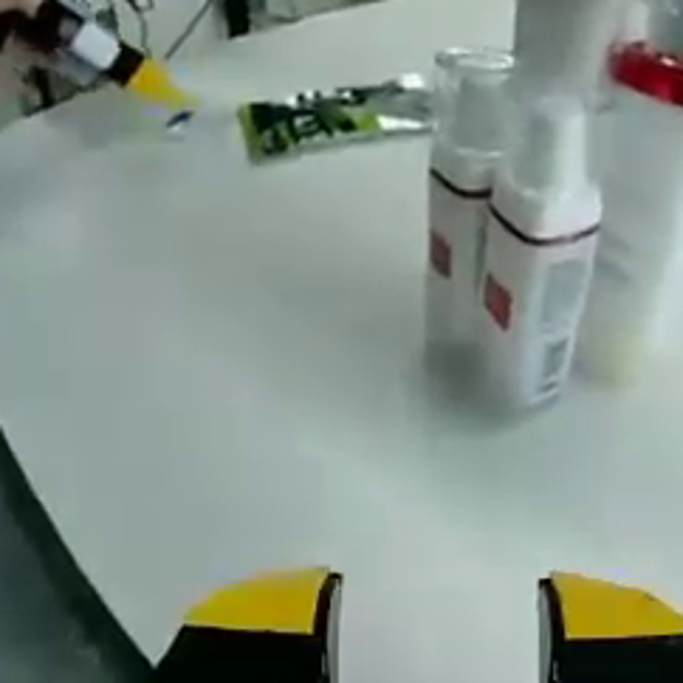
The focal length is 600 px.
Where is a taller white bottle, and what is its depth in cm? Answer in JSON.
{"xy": [543, 201], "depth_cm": 16.3}
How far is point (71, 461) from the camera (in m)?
0.200
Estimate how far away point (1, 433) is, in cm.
21.6
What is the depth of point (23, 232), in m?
0.331
